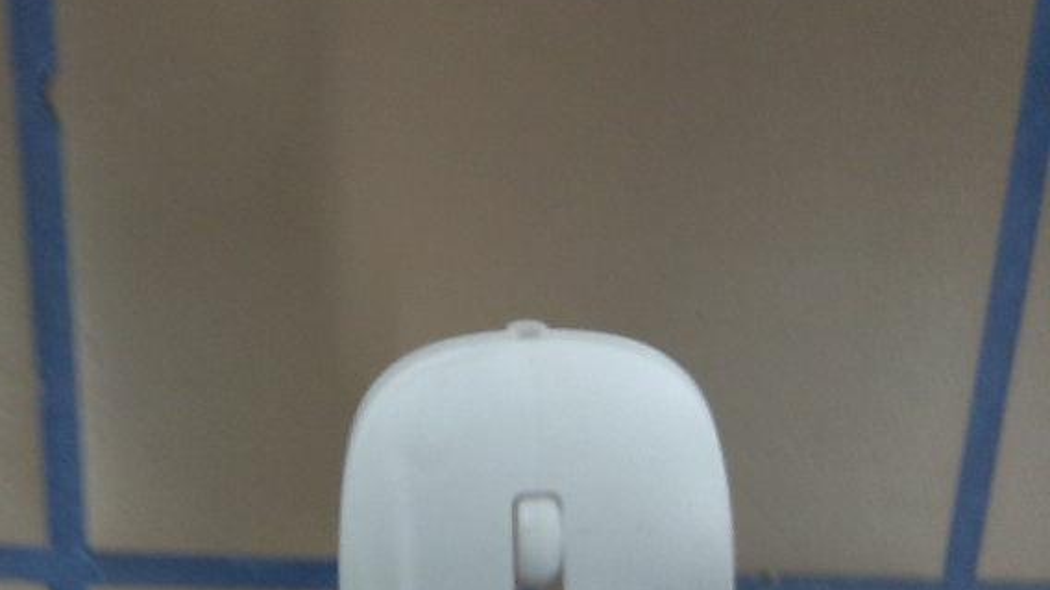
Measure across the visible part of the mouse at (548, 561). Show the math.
True size ~ 5.8 cm
Endpoints: (339, 561), (732, 561)
Size in pixels = 732 - 339 = 393 px
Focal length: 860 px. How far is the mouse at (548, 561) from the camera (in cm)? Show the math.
Distance from the camera = focal length * true size / size in pixels = 860 * 5.8 / 393 = 12.7 cm
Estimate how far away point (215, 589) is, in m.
0.224
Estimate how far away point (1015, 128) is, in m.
0.209
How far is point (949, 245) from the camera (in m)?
0.214
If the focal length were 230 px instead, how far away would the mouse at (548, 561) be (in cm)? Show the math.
Distance from the camera = focal length * true size / size in pixels = 230 * 5.8 / 393 = 3.4 cm
